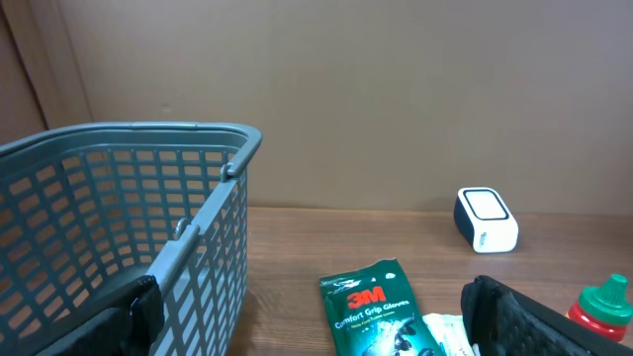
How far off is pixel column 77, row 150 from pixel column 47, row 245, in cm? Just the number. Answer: 13.2
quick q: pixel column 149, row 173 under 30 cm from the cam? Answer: nope
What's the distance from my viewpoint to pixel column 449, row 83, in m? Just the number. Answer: 0.648
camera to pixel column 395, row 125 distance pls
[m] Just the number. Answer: 0.694
